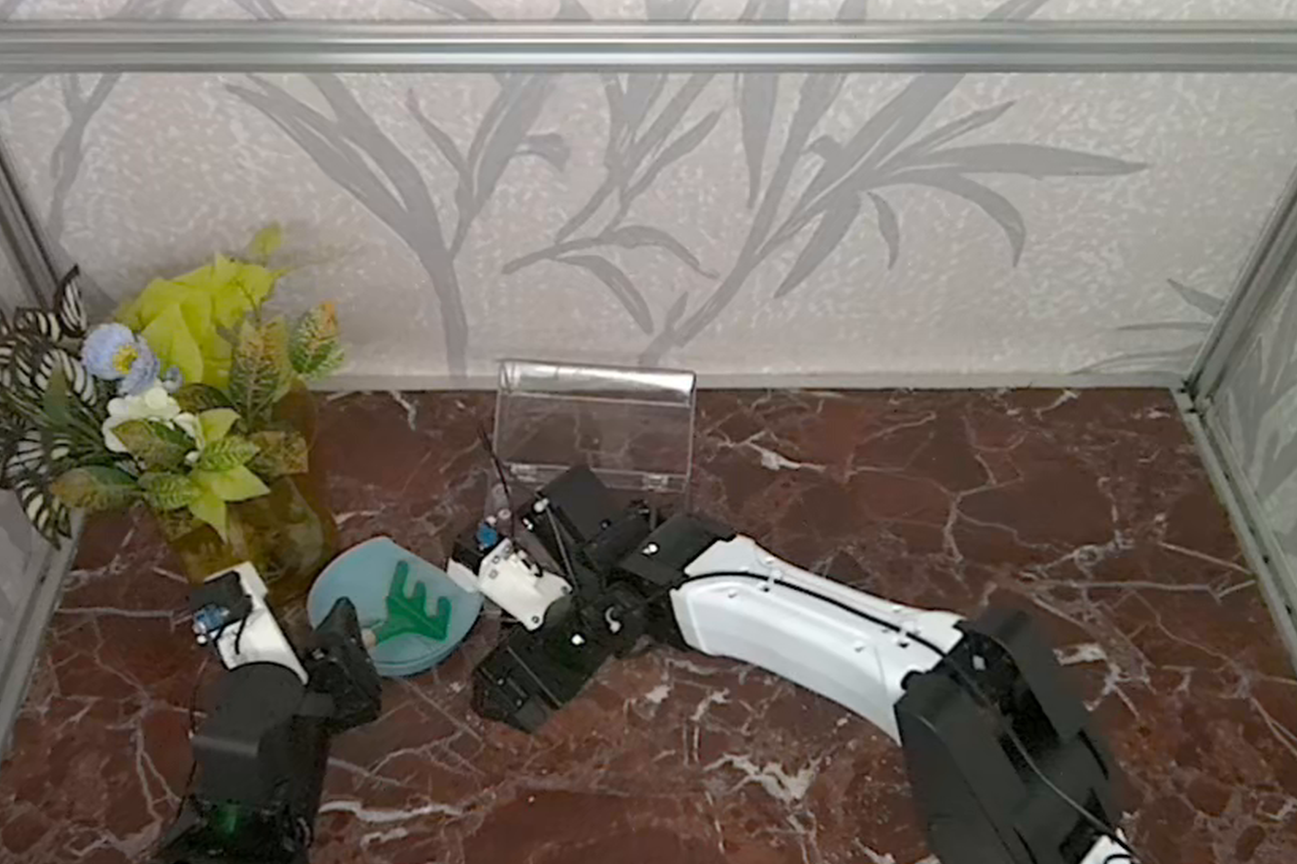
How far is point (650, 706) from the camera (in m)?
0.995
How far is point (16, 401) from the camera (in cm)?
87.8
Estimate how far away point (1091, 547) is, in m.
1.103
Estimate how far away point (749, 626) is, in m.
0.676
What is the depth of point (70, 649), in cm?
103.0
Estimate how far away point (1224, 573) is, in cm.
108.2
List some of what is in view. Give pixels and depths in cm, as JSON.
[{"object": "artificial flower plant vase", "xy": [184, 401], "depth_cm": 90.8}]
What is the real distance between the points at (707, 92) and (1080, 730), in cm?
64.6
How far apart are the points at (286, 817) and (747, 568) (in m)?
0.318
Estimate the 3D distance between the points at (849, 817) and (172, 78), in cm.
83.8
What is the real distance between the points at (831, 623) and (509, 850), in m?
0.398
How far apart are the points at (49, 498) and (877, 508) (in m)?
0.730
